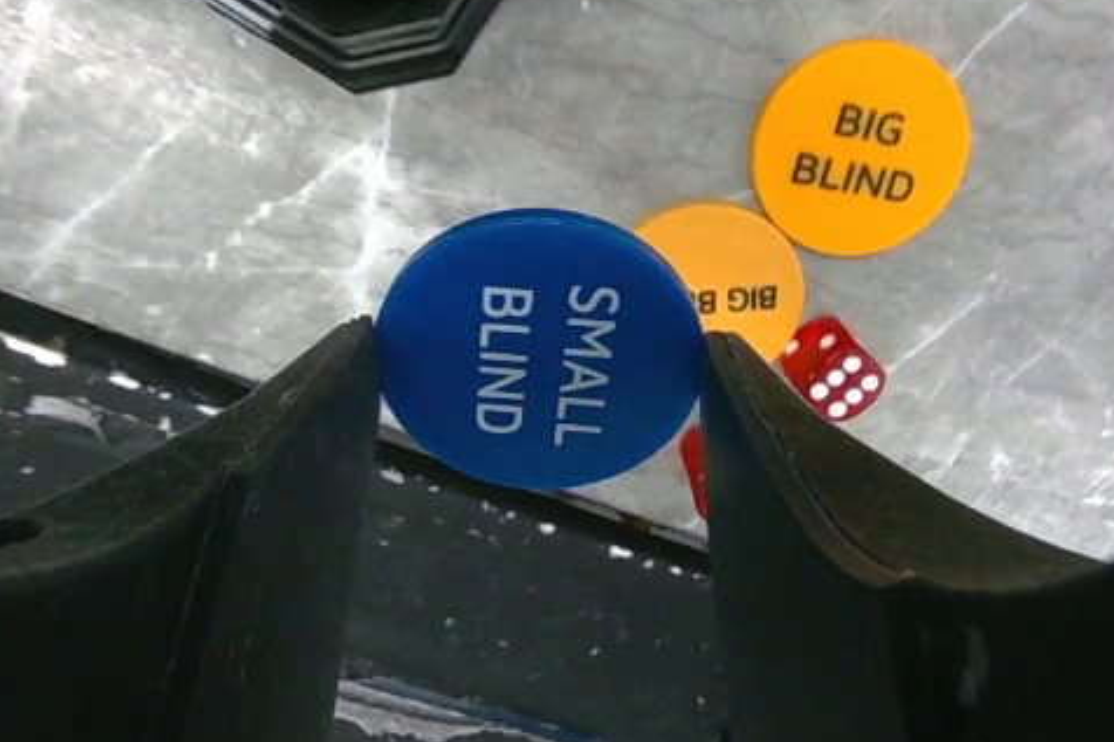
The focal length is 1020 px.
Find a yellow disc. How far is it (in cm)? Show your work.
Position in the image: (867, 127)
Opposite edges: (779, 227), (939, 66)
Span in pixels = sqrt((939 - 779)^2 + (227 - 66)^2) = 227 px
Actual span ≈ 4.8 cm
Distance from the camera = focal length * actual span / span in pixels = 1020 * 4.8 / 227 = 21.6 cm
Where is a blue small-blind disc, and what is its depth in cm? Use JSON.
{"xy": [541, 338], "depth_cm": 14.3}
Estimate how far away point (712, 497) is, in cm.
12.0
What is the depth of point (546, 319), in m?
0.141
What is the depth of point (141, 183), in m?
0.212
